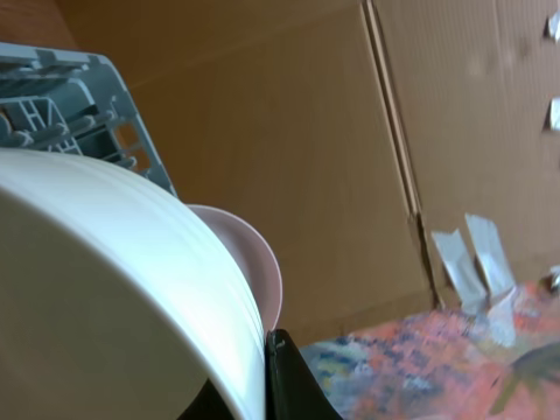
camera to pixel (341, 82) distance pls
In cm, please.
62.0
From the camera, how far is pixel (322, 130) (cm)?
64.3
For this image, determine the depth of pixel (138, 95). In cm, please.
60.7
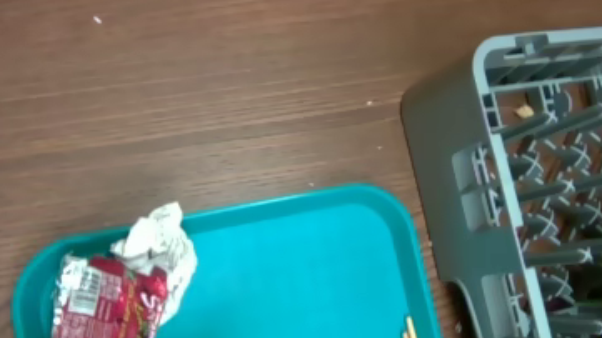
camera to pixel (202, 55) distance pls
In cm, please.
44.9
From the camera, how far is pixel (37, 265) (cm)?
36.6
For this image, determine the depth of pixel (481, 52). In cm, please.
39.8
